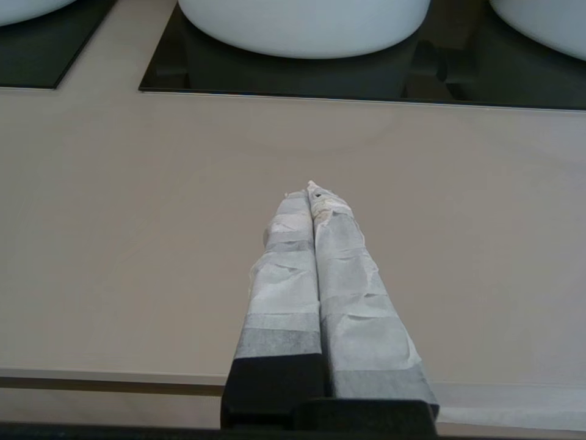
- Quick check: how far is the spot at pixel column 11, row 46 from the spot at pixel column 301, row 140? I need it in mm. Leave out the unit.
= 346
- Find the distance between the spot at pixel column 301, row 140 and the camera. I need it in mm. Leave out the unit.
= 341
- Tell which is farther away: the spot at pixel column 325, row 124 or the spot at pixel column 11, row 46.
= spot at pixel column 11, row 46
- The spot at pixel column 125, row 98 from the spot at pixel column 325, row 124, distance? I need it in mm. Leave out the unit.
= 192
